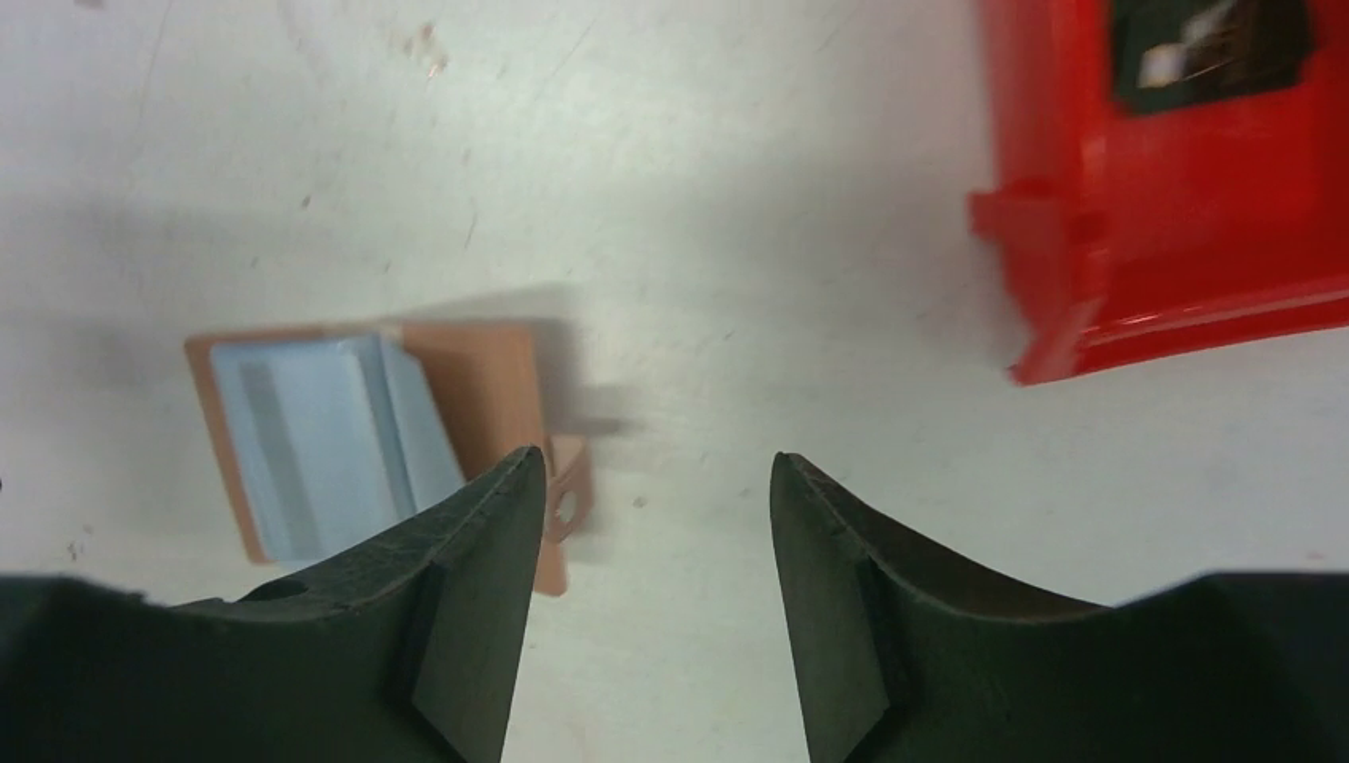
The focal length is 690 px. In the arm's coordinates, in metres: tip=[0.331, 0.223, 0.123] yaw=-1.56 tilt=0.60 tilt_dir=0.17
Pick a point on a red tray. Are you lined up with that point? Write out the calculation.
Red tray: pixel (1163, 218)
Going straight down, the gripper lands at: (693, 343)
Error right in the picture ≈ 0.159 m
Error up in the picture ≈ 0.049 m
Picture right, in the arm's axes = (cos(yaw), sin(yaw)) = (cos(-1.56), sin(-1.56)) = (0.011, -1.000)
Picture up, in the arm's axes = (-sin(yaw), cos(yaw)) = (1.000, 0.011)
Move = error right × picture right + error up × picture up = 0.159 × (0.011, -1.000) + 0.049 × (1.000, 0.011) = (0.051, -0.158) m
Target = tip + move = (0.331, 0.223) + (0.051, -0.158) = (0.382, 0.065) m
Length of the move = √(0.051² + (-0.158)²) = 0.166 m
Lined up (within 0.02 m)? 0.166 ≥ 0.02, so no
